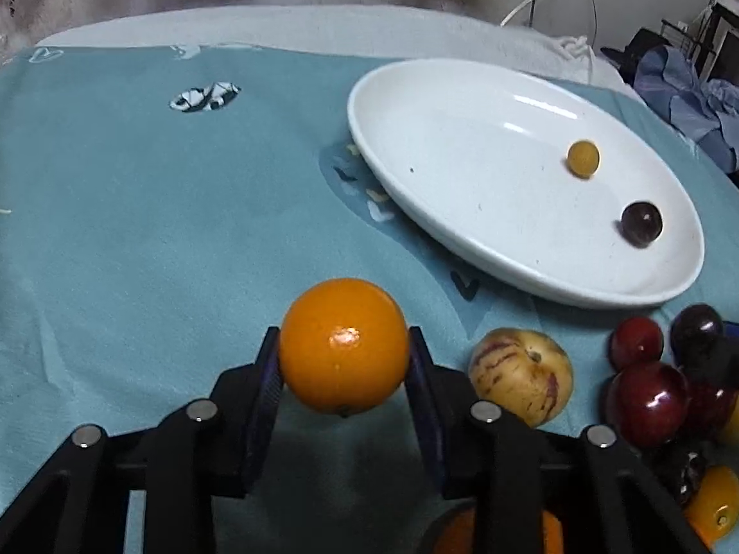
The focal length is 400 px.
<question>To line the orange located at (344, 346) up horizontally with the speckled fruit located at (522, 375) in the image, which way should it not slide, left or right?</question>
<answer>Left</answer>
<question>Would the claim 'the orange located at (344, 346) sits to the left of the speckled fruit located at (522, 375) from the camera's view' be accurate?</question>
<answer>Yes</answer>
